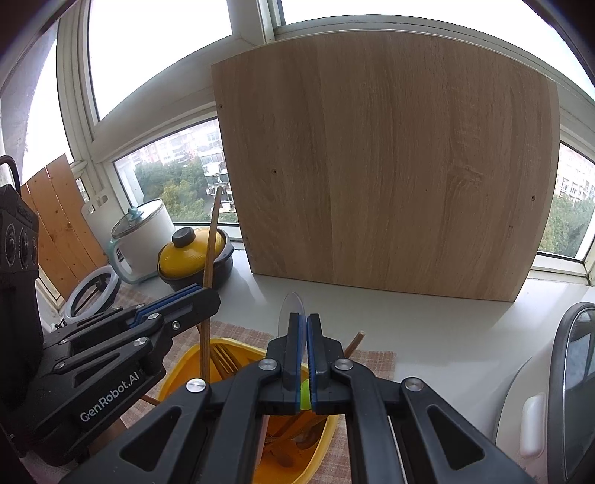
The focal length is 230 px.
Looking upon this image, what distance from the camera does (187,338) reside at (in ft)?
1.185

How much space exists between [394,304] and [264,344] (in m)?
0.227

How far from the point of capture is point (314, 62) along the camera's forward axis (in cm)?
21.8

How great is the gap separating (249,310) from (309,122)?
12.82 inches

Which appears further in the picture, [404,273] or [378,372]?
[404,273]

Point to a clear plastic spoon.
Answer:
(291, 303)

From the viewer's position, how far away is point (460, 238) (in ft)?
0.939

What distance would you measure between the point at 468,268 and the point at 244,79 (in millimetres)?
463

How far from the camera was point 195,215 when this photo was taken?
63.2cm

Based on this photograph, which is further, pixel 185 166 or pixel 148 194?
pixel 148 194

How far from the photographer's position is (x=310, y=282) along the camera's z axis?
0.434 m

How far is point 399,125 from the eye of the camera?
236mm

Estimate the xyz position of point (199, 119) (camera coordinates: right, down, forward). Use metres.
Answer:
(-0.213, -0.296, 0.387)

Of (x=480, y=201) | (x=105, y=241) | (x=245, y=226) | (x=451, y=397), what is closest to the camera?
(x=451, y=397)

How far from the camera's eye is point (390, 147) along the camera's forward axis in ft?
0.846

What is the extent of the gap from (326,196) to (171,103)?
37.5 cm

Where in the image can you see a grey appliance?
(573, 372)

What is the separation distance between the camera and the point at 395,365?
0.281 metres

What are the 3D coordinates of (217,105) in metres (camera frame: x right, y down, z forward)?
(-0.134, -0.249, 0.294)
